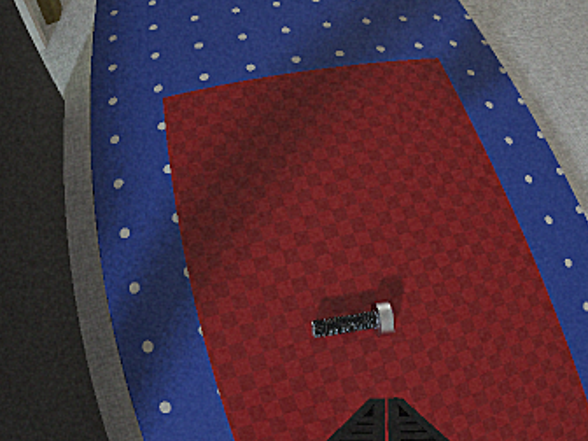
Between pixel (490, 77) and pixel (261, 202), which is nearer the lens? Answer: pixel (261, 202)
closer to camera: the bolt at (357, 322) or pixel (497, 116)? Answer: the bolt at (357, 322)
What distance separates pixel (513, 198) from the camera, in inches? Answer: 16.2 in
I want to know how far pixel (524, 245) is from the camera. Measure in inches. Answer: 15.3 in
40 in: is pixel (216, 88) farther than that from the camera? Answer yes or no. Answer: no
